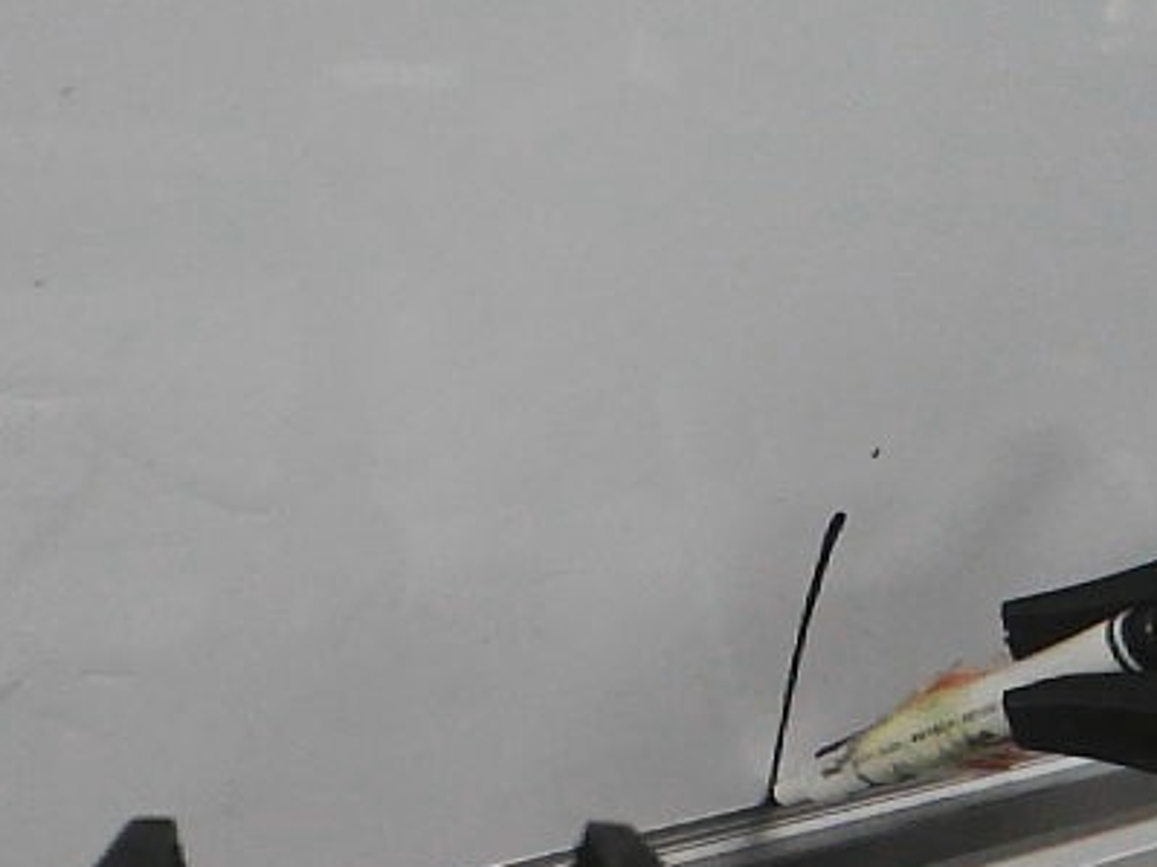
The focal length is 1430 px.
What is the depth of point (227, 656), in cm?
31.6
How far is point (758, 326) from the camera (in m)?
0.339
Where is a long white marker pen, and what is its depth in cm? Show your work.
Position in the image: (952, 726)
Opposite edges: (954, 670), (996, 753)
Size in pixels = √((996 - 954)² + (753 - 670)²) = 93 px
Physical size ≈ 2.1 cm
Distance = focal length · physical size / size in pixels = 1430 · 2.1 / 93 = 32.3 cm
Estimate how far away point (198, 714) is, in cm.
31.9
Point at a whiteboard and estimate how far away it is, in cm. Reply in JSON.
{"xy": [271, 363], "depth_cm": 29.4}
